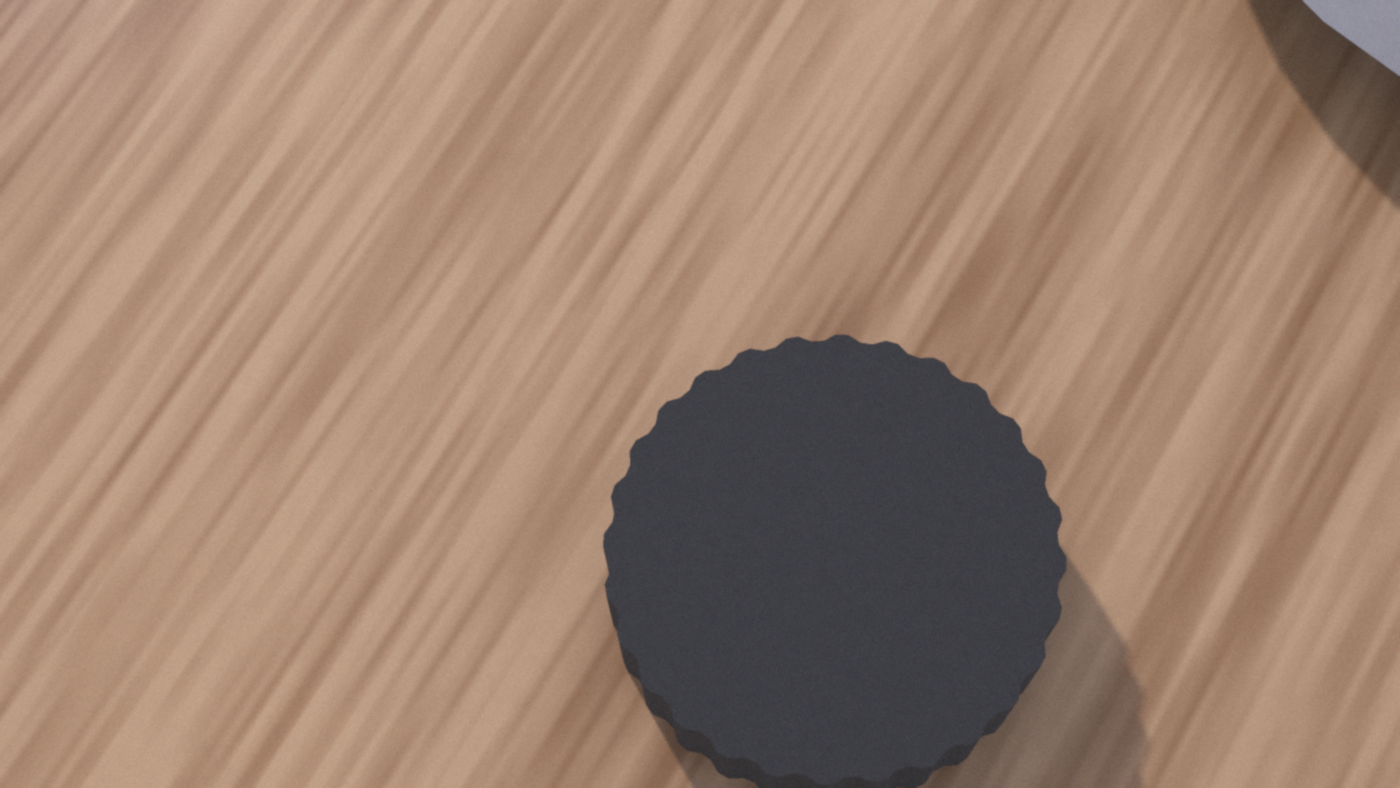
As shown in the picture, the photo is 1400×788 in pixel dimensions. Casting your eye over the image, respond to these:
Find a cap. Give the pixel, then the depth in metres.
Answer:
(833, 566), 0.267 metres

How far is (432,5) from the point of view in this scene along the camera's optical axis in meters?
0.311

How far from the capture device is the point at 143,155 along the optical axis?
0.304 metres

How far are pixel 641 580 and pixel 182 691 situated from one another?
6.3cm

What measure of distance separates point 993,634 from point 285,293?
0.352ft

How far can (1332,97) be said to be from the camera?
0.304 m

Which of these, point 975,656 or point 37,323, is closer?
point 975,656

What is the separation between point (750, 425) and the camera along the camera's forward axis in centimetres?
27.3

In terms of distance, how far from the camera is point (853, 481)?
0.886 ft

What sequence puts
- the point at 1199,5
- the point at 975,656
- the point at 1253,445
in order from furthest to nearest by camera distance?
1. the point at 1199,5
2. the point at 1253,445
3. the point at 975,656

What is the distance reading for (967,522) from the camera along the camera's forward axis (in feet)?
0.880

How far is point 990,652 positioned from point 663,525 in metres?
0.043

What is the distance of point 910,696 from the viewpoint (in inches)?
10.29

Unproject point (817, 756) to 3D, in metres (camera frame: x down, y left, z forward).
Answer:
(0.043, -0.014, 0.259)

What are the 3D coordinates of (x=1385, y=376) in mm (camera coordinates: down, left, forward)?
(-2, -92, 291)

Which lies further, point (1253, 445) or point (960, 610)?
point (1253, 445)

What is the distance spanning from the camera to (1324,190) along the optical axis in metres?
0.300

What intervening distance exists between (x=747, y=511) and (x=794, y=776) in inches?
1.30
